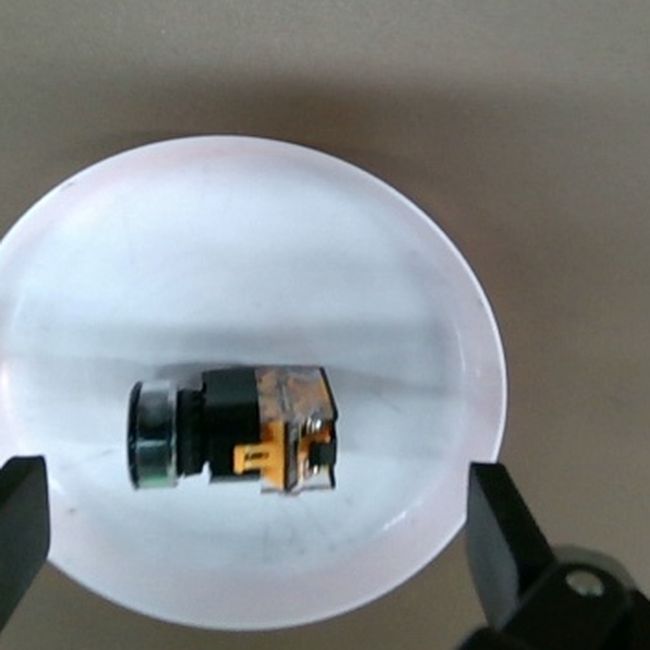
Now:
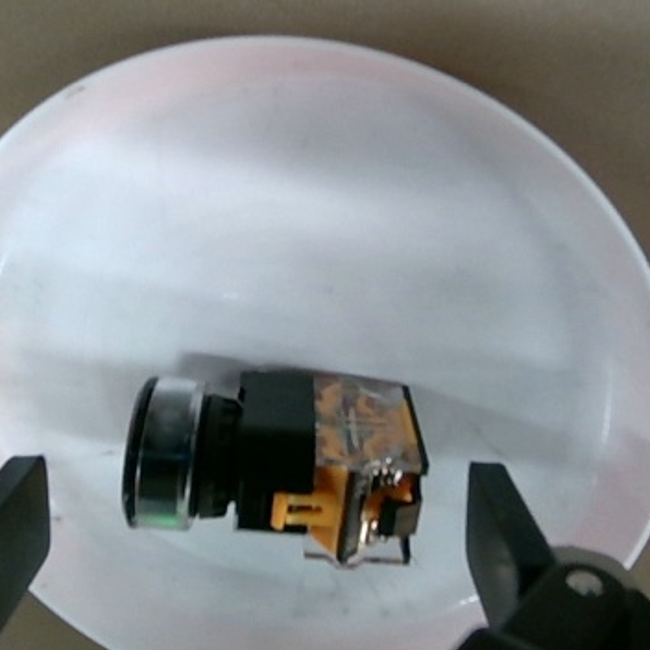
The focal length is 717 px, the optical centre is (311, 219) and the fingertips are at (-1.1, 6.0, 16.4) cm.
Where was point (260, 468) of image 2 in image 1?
[222, 431]
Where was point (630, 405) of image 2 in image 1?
[474, 356]
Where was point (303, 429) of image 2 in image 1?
[249, 401]
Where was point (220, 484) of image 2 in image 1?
[196, 447]
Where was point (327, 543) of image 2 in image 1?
[276, 479]
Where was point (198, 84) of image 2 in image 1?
[150, 171]
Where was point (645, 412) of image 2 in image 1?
[483, 360]
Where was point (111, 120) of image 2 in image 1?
[90, 203]
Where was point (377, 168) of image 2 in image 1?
[282, 216]
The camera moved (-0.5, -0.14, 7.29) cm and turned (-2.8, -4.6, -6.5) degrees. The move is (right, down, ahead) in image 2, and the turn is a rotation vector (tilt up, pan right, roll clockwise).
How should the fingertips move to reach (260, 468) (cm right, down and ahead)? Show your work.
Same point in image 1: (222, 431)
Lens distortion: small
With the camera's turn undone = (222, 431) rotated by (2.8, 4.6, 6.5) degrees = (260, 384)
Disparity in y = 384 − 468 = -84 px
Pixels from centre = 384 − 219 = 165 px
Depth = (focal length × move down − pixels from centre × move ahead) ÷ disparity = (717 × (-0.14) − 165 × 7.29) ÷ (-84) = (-100.38 − 1202.85) ÷ (-84) = -1303.23 ÷ (-84) = 15.5 cm
Right of the camera = (x − centre x) × depth ÷ focal length = (260 − 311) × 15.5 ÷ 717 = -1.1 cm
Down from the camera = (y − centre y) × depth ÷ focal length = (468 − 219) × 15.5 ÷ 717 = 5.4 cm
Offset = (right, down, depth) − fingertips = (-1.1, 5.4, 15.5) − (-1.1, 6.0, 16.4) = (0.0, -0.6, -0.9) cm
Is that point where the fingertips would close? yes
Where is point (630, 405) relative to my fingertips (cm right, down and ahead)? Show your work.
Same point in image 1: (474, 356)
Lens distortion: small
With the camera's turn undone = (474, 356) rotated by (2.8, 4.6, 6.5) degrees = (519, 344)
Disparity in x = 519 − 630 = -111 px
Pixels from centre = 519 − 311 = 208 px
Depth = (focal length × move right − pixels from centre × move ahead) ÷ disparity = (717 × (-0.5) − 208 × 7.29) ÷ (-111) = (-358.5 − 1516.32) ÷ (-111) = -1874.82 ÷ (-111) = 16.9 cm
Right of the camera = (x − centre x) × depth ÷ focal length = (630 − 311) × 16.9 ÷ 717 = 7.5 cm
Down from the camera = (y − centre y) × depth ÷ focal length = (405 − 219) × 16.9 ÷ 717 = 4.4 cm
Offset = (right, down, depth) − fingertips = (7.5, 4.4, 16.9) − (-1.1, 6.0, 16.4) = (8.6, -1.6, 0.5) cm
Is that point where the fingertips would close? no
